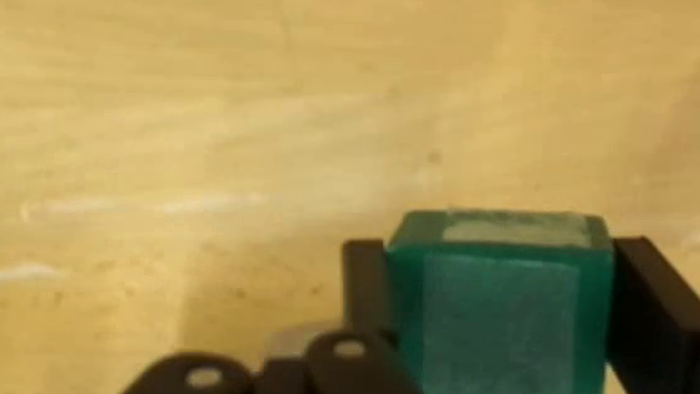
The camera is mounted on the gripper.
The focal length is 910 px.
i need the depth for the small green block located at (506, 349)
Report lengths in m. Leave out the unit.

0.152

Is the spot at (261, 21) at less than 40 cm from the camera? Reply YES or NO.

YES

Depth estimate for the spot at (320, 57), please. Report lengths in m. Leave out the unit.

0.231

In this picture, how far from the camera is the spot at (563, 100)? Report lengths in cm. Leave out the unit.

22.4

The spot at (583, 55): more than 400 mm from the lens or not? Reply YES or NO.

NO

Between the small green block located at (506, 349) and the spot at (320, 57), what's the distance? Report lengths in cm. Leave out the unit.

10.5

